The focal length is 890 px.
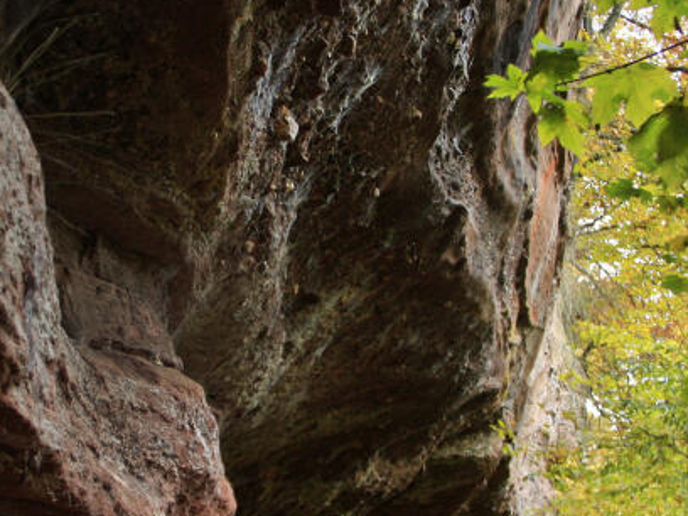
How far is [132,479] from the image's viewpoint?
12.8ft

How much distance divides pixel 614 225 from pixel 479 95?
25.0 feet

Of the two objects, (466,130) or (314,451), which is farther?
(314,451)

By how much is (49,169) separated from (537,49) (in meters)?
2.74

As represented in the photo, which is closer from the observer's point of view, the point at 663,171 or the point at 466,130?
the point at 663,171

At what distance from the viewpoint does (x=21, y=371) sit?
2811 mm

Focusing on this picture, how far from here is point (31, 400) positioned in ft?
9.60

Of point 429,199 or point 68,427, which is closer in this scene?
point 68,427

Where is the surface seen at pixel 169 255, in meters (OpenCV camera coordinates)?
(-1.03, -0.02, 5.13)

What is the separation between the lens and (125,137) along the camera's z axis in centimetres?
465

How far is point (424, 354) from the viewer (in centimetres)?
764

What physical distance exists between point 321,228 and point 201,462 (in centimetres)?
215

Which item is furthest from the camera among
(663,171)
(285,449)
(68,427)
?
(285,449)

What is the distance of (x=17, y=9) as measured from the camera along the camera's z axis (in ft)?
13.2

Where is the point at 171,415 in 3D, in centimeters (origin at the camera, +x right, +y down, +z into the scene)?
(-89, 81, 444)

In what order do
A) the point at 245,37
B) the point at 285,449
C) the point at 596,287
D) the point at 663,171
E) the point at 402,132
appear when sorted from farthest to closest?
the point at 596,287 > the point at 285,449 > the point at 402,132 > the point at 245,37 > the point at 663,171

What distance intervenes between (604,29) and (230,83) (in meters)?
10.7

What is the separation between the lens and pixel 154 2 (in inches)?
167

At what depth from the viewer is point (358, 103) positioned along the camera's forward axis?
566 cm

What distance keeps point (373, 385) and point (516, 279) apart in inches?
71.3

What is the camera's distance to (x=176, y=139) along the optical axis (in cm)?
470

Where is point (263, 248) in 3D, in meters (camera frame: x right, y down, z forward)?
(-0.53, -0.06, 5.71)

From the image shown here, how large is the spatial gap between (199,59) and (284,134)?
85 centimetres
